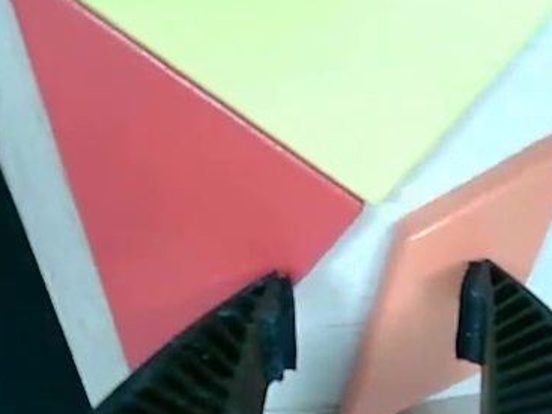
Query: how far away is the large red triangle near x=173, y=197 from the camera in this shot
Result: Somewhere near 13.0 centimetres.
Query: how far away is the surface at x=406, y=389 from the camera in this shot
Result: Somewhere near 14.6 centimetres.
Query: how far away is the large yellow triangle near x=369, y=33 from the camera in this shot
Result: Somewhere near 11.4 centimetres.
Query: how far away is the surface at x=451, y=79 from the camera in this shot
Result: Somewhere near 11.6 centimetres.
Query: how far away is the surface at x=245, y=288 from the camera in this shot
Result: Somewhere near 12.7 centimetres.
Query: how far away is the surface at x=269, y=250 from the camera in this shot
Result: Somewhere near 13.3 centimetres.
